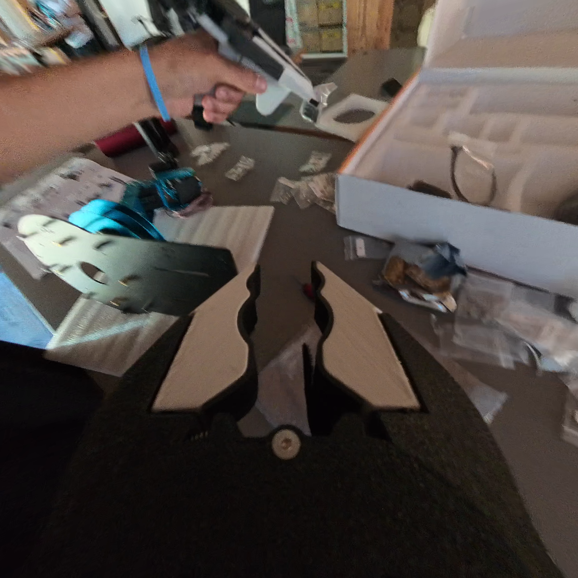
Prompt: Camera-to-black-and-white perforated plate at (125, 275) range? Report lengths in m. Digits only.
Response: 0.289

Prompt: the depth at the point at (328, 265)? Report lengths in m. Digits only.
Response: 0.339

Prompt: Does the point at (26, 387) sit beyond the 0.5 m mark from the camera?
Response: Nope

Prompt: Identify whichever of the point at (143, 477) and the point at (186, 340) lies farther from the camera.
Response: point at (186, 340)

Prompt: Report the depth value at the point at (506, 149). Report lengths in m. Digits only.
Response: 0.290

Prompt: Which is nearer in depth, the point at (209, 350) or the point at (453, 325)?
Response: point at (209, 350)

